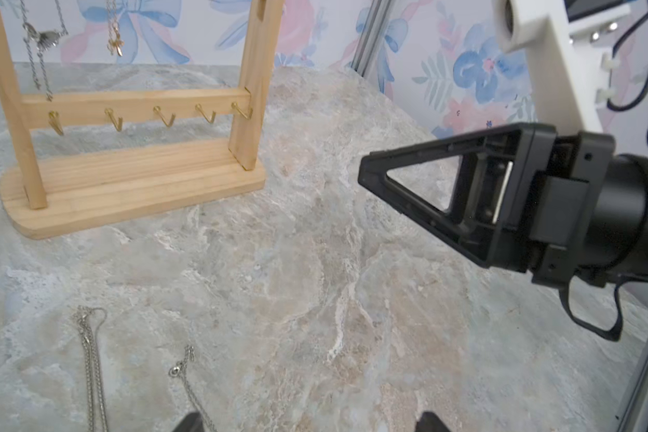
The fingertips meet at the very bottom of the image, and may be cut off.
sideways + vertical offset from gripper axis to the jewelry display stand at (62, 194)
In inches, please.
8.9 in to the left, 1.2 in down.
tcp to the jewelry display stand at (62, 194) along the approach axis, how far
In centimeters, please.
~23.2 cm.
